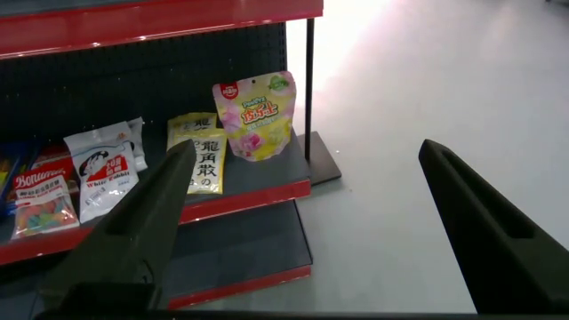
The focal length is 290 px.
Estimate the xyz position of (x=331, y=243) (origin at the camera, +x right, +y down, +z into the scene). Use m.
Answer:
(0.168, 0.299, 1.091)

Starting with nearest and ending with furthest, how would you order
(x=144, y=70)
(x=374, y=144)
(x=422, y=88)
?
(x=144, y=70) < (x=374, y=144) < (x=422, y=88)

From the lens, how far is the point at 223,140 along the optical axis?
741 millimetres

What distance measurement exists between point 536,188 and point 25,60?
1824 millimetres

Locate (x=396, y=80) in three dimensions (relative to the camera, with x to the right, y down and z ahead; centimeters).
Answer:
(63.9, -47.8, 169.7)

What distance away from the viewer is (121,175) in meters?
0.660

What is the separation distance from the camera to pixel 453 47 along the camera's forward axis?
1930 millimetres

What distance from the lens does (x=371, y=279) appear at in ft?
3.322

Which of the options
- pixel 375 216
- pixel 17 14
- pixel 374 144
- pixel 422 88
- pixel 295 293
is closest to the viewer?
pixel 17 14

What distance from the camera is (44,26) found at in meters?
0.313

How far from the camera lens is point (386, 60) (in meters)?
1.807

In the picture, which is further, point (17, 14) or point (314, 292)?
point (314, 292)

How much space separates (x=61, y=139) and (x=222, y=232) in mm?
552

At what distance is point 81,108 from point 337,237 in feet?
2.974

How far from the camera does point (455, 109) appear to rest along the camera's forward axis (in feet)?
5.209

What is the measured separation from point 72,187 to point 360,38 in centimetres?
183.8

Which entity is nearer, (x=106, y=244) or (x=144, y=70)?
(x=106, y=244)

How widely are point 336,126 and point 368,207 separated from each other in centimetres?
46.2

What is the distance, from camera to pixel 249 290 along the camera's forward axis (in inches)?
38.16

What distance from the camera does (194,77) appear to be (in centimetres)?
76.1

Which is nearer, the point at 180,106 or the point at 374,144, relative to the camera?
the point at 180,106

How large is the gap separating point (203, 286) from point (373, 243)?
0.620 meters

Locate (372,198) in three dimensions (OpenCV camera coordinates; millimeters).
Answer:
(361, 149, 1216)
